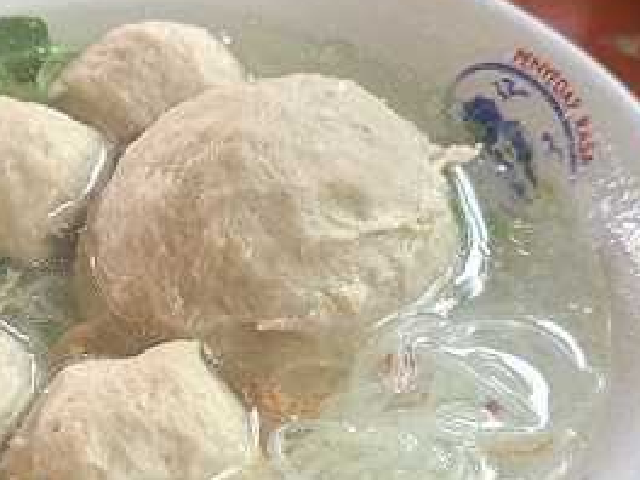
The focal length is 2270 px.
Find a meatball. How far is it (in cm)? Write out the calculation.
Pixel: (275, 214)
Endpoints: (86, 243), (444, 185)
Span in the image = √((444 - 86)² + (243 - 185)²) = 363 px
Physical span ≈ 5.7 cm
Distance = focal length · physical span / span in the image = 2270 · 5.7 / 363 = 35.6 cm
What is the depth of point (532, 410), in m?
0.35
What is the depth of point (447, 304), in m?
0.37
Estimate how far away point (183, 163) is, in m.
0.36
